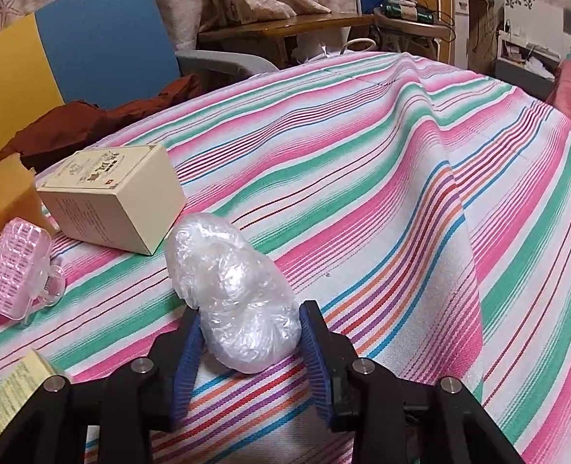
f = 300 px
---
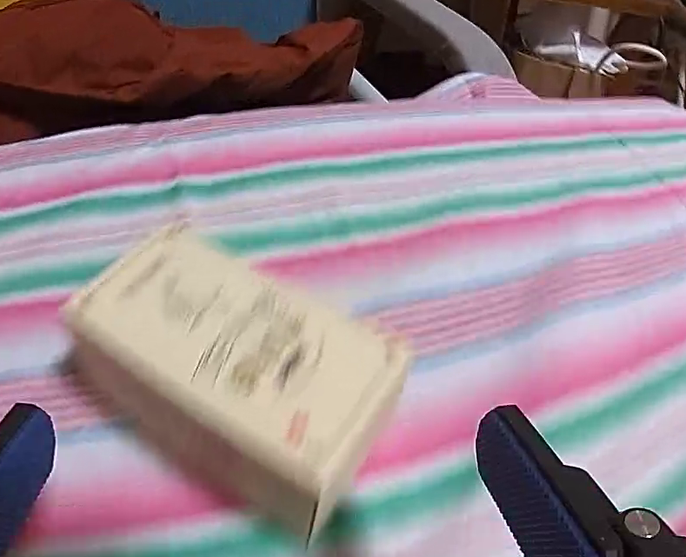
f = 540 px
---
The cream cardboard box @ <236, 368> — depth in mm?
approx. 138 mm
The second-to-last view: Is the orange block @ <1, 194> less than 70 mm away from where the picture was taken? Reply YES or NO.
NO
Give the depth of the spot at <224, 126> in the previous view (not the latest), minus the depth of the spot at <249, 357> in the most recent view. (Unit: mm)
141 mm
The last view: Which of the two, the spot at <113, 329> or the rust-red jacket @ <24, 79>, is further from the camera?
the rust-red jacket @ <24, 79>
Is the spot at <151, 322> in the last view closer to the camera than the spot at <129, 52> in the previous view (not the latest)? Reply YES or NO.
YES
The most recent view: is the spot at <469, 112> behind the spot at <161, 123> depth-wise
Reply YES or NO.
YES
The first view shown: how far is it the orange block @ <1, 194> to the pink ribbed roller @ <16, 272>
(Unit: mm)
approx. 56 mm
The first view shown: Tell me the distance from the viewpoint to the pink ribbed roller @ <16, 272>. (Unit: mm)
approx. 127 mm
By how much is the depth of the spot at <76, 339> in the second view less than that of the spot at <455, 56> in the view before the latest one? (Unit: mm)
1305 mm
